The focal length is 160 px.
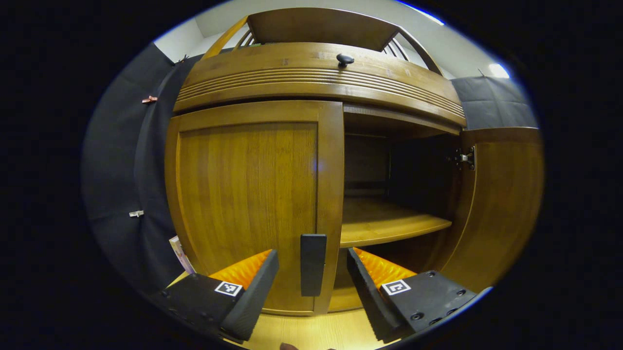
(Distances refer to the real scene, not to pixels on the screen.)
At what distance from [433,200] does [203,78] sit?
550 millimetres

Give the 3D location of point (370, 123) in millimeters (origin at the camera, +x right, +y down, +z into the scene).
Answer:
(118, -120, 274)

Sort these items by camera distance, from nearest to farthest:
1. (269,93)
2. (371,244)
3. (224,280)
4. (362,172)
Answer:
(224,280) → (269,93) → (371,244) → (362,172)

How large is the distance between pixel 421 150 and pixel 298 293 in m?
0.475

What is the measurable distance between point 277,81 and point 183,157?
0.612 feet

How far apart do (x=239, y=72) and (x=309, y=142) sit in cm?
17.1

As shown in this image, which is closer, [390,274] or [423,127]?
[390,274]

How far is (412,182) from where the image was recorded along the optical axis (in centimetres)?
37.8

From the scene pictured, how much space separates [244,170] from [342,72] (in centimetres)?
21.2

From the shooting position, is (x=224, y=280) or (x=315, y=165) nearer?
(x=224, y=280)

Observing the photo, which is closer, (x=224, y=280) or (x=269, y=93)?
(x=224, y=280)

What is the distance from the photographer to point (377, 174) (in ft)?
1.796

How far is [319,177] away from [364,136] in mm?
415

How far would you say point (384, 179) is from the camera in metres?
0.548

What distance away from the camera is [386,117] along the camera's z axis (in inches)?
7.74

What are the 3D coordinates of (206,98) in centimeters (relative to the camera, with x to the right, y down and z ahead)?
(-15.6, -13.5, 16.6)

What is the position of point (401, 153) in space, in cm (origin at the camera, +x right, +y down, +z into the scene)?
(29.4, -8.7, 43.7)

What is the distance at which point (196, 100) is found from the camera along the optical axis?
0.164 meters

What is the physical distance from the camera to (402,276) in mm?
72

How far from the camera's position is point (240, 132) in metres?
0.182

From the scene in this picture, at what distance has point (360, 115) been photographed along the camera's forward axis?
0.681 feet

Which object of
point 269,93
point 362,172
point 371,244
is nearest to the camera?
point 269,93

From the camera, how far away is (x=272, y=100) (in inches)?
7.24
